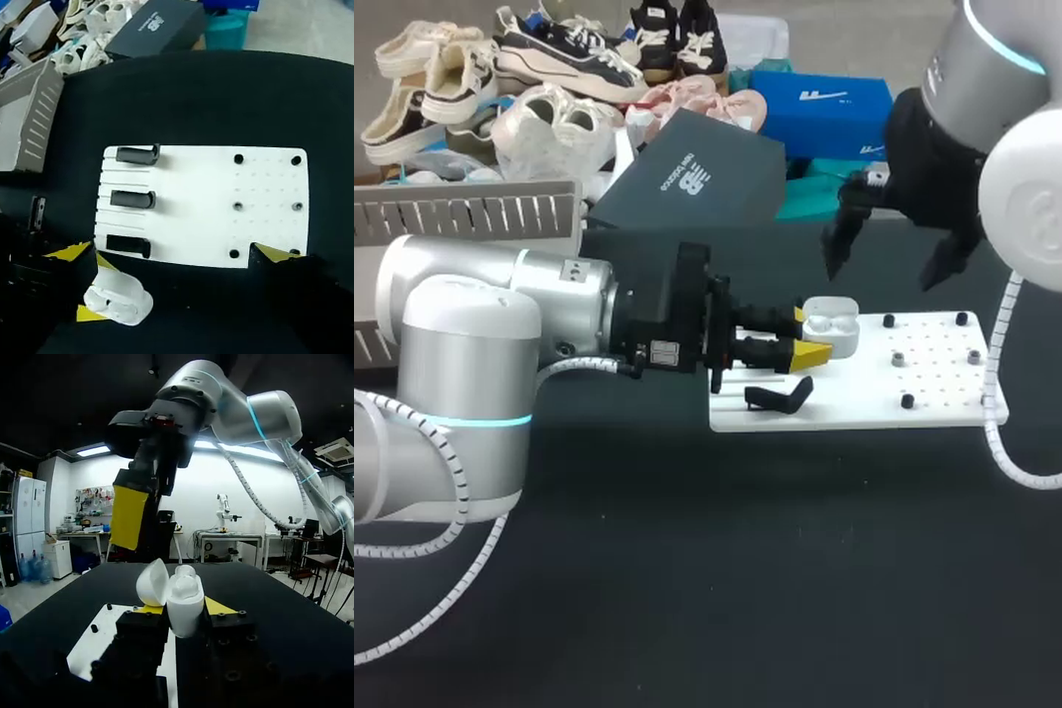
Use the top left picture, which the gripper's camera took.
How far apart are the white board at (199, 208) and the black stands at (132, 199) in real space, point to point in cm?
8.7 cm
Taking depth into account, what's the distance between the spot at pixel (113, 333) and the spot at pixel (154, 49) in cm?
67.6 cm
Tell me how far it is between the spot at pixel (301, 82) and the spot at pixel (80, 7). Report lengths in cm.
97.5 cm
How far away from the viewer does the black stands at (132, 199) sit in cm?
26.0 cm
Give me the range from the camera to the white board at (199, 208). Report lengths in cm.
26.6 cm
Who is nearer to the camera, the spot at pixel (154, 49) or the spot at pixel (91, 201)?
the spot at pixel (91, 201)
camera to the spot at pixel (113, 333) distance pls
Report lengths in cm.
25.8 cm
